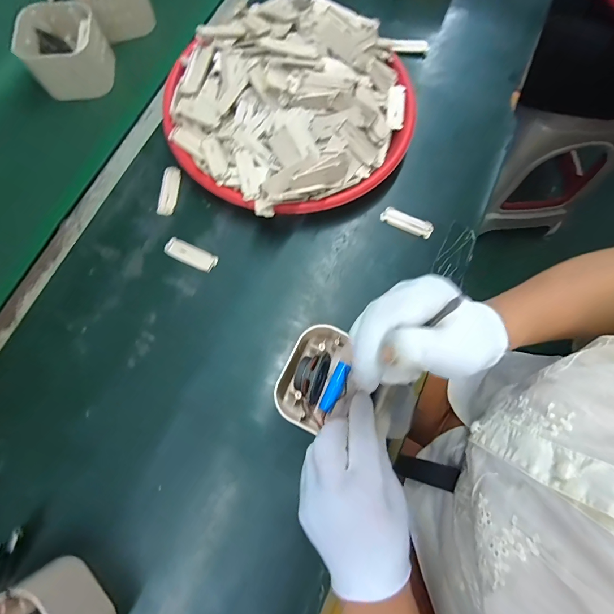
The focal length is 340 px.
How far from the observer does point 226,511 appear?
1.032ft

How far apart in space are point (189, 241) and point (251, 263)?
0.247ft

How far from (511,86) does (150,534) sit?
2.173ft

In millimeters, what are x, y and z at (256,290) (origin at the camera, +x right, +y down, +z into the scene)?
(-55, -18, 371)

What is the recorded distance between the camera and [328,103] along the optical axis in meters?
0.344

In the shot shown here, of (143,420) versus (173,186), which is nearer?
(143,420)

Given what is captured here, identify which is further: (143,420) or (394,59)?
(394,59)

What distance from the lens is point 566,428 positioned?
218mm

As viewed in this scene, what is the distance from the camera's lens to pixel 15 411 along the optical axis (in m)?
0.330

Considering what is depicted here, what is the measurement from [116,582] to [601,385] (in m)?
0.415

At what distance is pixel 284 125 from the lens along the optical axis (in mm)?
335

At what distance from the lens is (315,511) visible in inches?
10.32

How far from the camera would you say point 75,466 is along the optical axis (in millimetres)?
314

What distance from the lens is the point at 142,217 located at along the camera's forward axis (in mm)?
386

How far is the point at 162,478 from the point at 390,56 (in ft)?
1.747

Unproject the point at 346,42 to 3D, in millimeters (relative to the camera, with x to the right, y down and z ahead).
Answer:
(44, -296, 375)

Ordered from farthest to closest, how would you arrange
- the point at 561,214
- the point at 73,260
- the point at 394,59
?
the point at 561,214
the point at 394,59
the point at 73,260

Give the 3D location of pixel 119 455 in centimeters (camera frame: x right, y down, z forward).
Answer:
(-17.7, 14.1, 31.7)

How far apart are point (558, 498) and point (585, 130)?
88.7 centimetres

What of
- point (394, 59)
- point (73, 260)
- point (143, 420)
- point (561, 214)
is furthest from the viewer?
point (561, 214)

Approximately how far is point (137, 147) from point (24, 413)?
0.315 m

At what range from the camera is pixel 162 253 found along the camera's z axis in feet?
1.233

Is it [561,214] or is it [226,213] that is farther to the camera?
[561,214]
